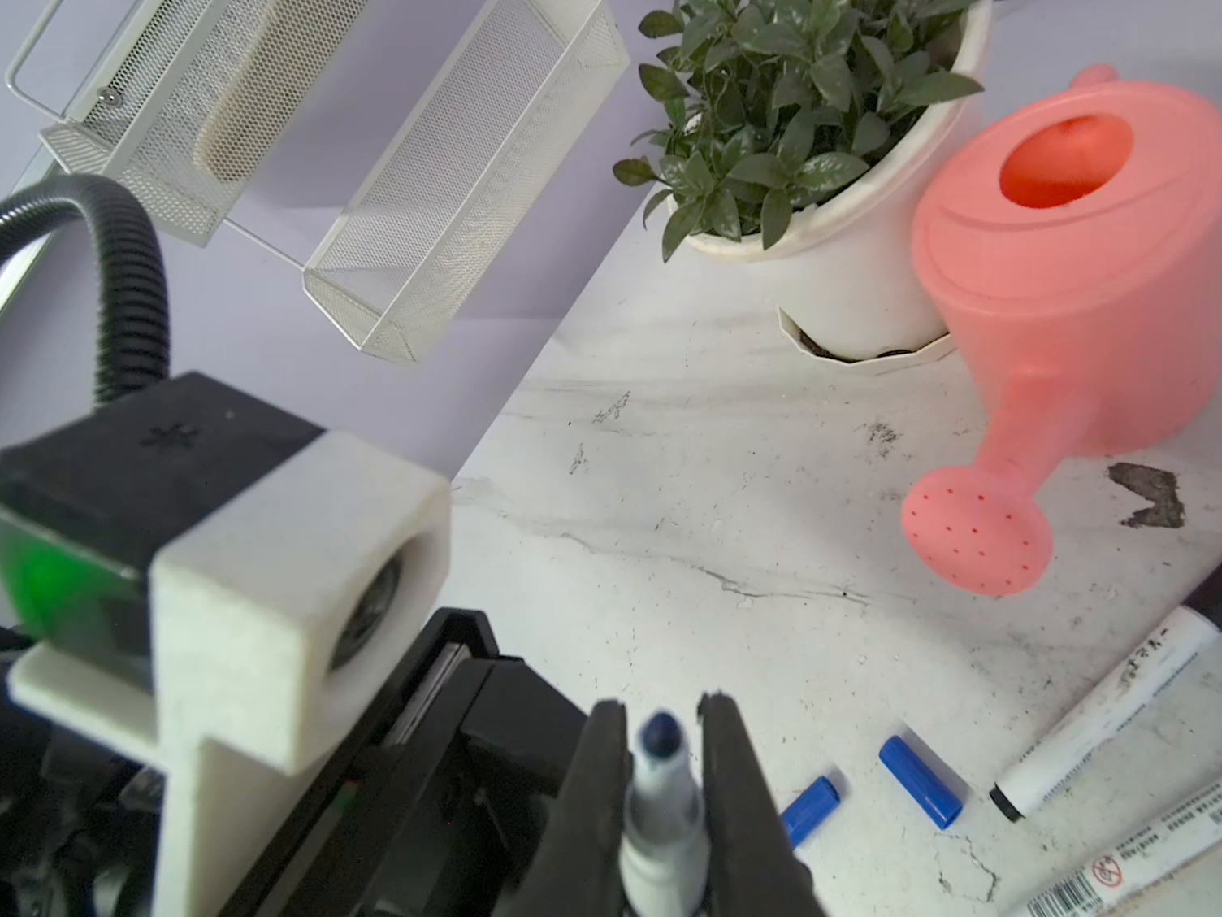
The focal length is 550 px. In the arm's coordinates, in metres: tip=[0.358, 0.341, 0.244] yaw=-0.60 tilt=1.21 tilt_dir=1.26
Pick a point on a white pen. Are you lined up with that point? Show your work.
White pen: at (661, 820)
Going straight down, the gripper lands at: (653, 726)
Offset right in the image ≈ 0.011 m
Offset up in the image ≈ -0.014 m
Image right, in the arm's axes = (cos(yaw), sin(yaw)) = (cos(-0.60), sin(-0.60)) = (0.825, -0.565)
Image up, in the arm's axes = (-sin(yaw), cos(yaw)) = (0.565, 0.825)
Move = offset right * image right + offset up * image up = 0.011 * (0.825, -0.565) + (-0.014) * (0.565, 0.825) = (0.001, -0.018) m
New position = tip + move = (0.358, 0.341) + (0.001, -0.018) = (0.359, 0.323) m
Length of the move = sqrt(0.001^2 + (-0.018)^2) = 0.018 m
Lined up (within 0.02 m)? 0.018 < 0.02, so yes
